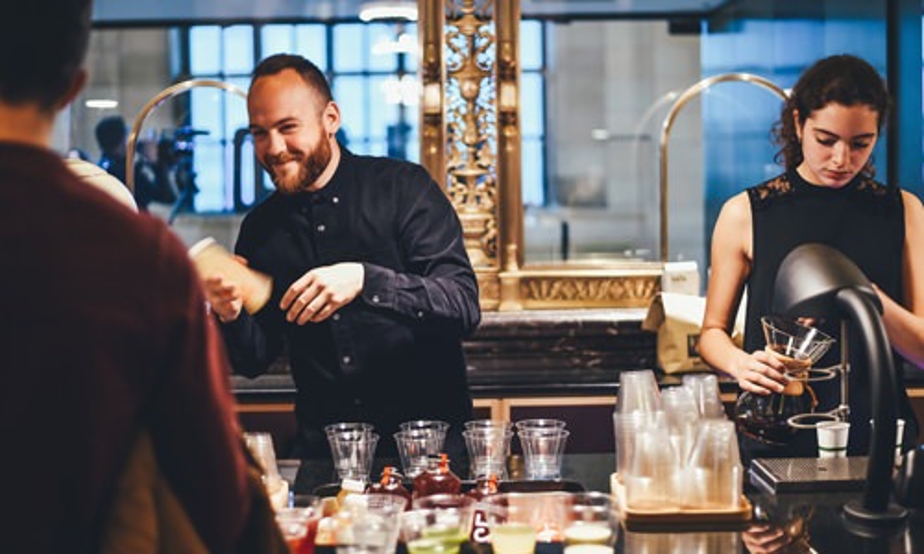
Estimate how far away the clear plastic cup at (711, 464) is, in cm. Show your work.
Edge pixels: (711, 419), (711, 510)
Real span ≈ 15.8 cm
Span in the image = 510 - 419 = 91 px
Focal length ≈ 1210 px
Depth = focal length * real span / span in the image = 1210 * 15.8 / 91 = 210.1 cm
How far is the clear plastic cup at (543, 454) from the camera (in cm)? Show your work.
Edge pixels: (543, 428), (543, 480)
Real span ≈ 10.3 cm
Span in the image = 480 - 428 = 52 px
Depth = focal length * real span / span in the image = 1210 * 10.3 / 52 = 239.7 cm
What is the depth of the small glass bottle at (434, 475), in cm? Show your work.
Edge pixels: (413, 481), (461, 480)
Real span ≈ 8.5 cm
Span in the image = sqrt((461 - 413)^2 + (481 - 480)^2) = 48 px
Depth = focal length * real span / span in the image = 1210 * 8.5 / 48 = 214.3 cm
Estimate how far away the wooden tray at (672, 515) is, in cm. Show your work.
Edge pixels: (610, 494), (751, 518)
Real span ≈ 24.5 cm
Span in the image = sqrt((751 - 610)^2 + (518 - 494)^2) = 143 px
Depth = focal length * real span / span in the image = 1210 * 24.5 / 143 = 207.3 cm
